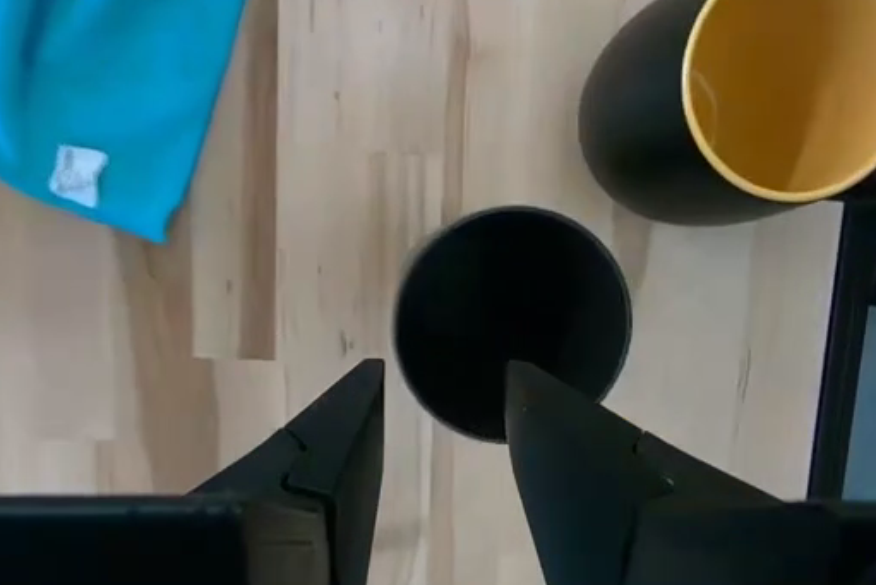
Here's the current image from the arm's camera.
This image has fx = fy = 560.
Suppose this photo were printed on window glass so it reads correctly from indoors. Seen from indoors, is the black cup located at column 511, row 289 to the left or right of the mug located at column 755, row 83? left
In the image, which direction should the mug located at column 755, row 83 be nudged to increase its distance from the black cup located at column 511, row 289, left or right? right
